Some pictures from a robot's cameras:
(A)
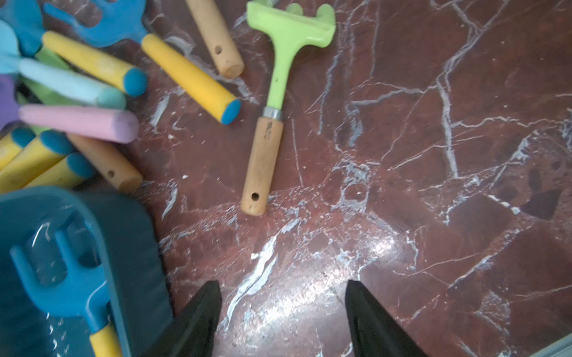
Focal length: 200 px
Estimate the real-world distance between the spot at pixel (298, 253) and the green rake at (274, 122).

roughly 11.7 centimeters

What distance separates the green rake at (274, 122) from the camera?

roughly 17.3 centimeters

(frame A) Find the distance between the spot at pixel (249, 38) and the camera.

roughly 19.5 centimeters

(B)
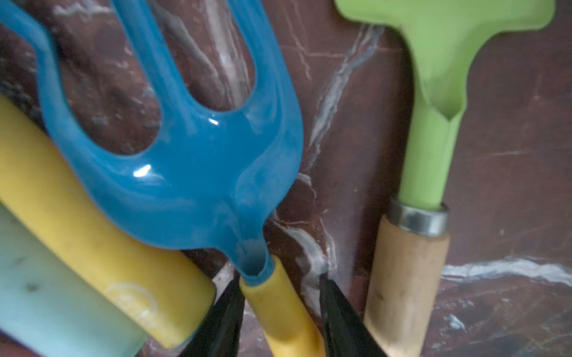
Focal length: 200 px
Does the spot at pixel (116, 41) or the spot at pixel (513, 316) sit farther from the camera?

the spot at pixel (513, 316)

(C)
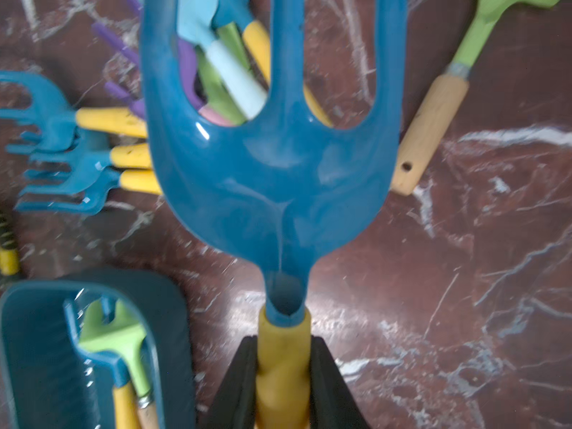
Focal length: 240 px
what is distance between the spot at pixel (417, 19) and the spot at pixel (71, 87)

roughly 32.7 centimeters

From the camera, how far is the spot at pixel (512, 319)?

roughly 20.1 centimeters

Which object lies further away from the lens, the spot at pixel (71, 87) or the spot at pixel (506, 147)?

the spot at pixel (71, 87)

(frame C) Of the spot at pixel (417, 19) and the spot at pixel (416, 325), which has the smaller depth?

the spot at pixel (417, 19)

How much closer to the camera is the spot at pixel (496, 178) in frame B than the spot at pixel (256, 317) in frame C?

15.3 centimeters

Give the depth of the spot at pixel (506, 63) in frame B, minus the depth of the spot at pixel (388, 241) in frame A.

-11.6 centimeters

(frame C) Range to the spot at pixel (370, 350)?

roughly 22.5 centimeters

